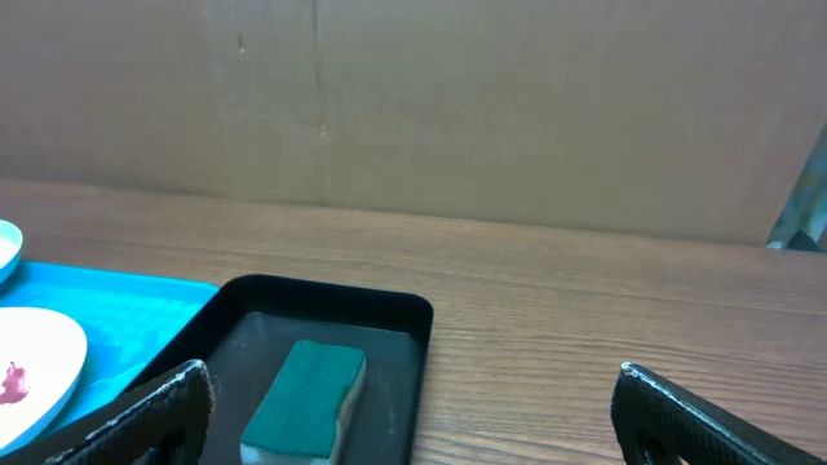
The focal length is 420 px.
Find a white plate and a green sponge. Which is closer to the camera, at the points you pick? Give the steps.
White plate: pixel (41, 335), depth ≈ 34.0 cm
Green sponge: pixel (293, 433), depth ≈ 25.2 cm
Comparison: 25.2 < 34.0
Closer to the camera: green sponge
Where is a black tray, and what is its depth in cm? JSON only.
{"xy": [268, 311], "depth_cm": 39.4}
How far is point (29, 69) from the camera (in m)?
0.591
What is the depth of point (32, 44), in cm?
57.3
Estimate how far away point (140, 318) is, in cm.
38.2
